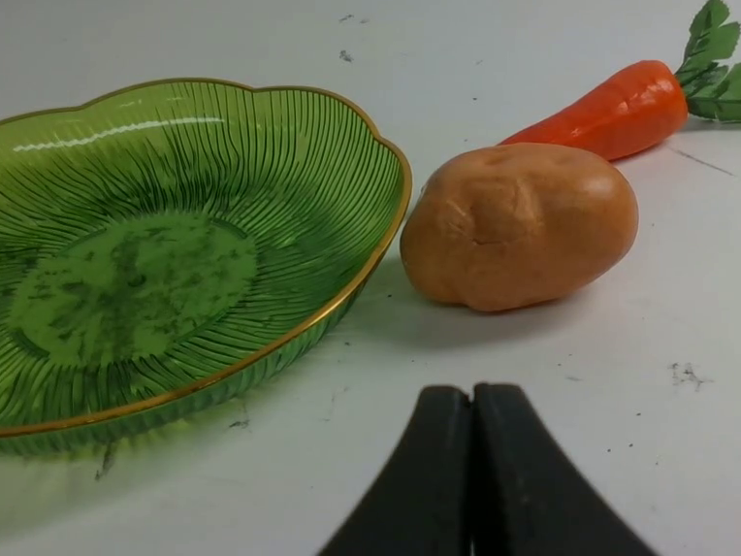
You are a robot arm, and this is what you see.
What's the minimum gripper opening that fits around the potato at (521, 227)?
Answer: 63 millimeters
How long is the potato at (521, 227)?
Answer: 92 millimeters
